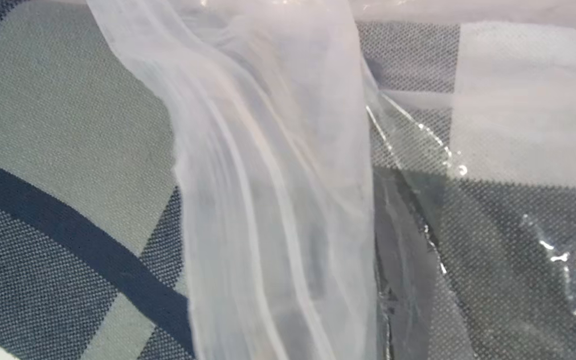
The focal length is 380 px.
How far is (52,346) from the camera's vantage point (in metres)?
0.186

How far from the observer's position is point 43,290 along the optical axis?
0.188 m

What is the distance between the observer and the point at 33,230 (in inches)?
7.66

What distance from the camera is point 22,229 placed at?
196 mm

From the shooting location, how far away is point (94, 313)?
186 millimetres

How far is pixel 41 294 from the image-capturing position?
0.617 feet

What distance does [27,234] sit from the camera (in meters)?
0.195

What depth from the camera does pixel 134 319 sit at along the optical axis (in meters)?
0.185
